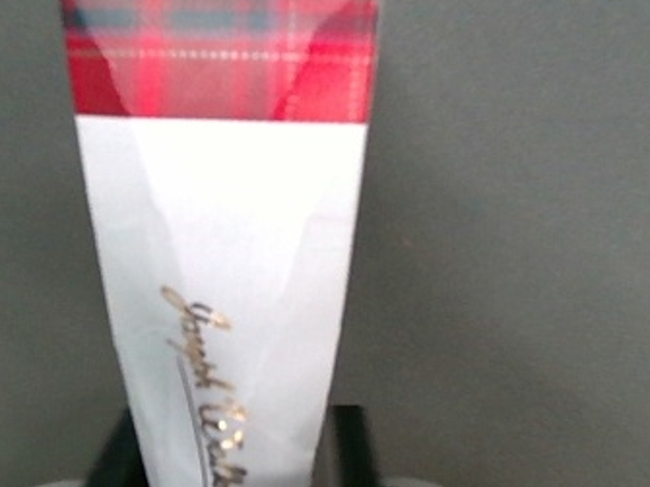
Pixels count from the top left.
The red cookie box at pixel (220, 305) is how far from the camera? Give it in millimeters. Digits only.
93
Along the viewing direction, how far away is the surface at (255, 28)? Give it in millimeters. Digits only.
82
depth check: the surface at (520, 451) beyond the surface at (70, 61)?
Yes.
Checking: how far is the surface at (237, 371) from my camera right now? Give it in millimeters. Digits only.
97
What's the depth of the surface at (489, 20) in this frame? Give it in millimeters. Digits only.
179
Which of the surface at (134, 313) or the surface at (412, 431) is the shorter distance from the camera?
surface at (134, 313)
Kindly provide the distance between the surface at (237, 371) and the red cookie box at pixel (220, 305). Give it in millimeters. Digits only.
10
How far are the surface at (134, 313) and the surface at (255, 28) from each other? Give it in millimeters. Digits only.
39
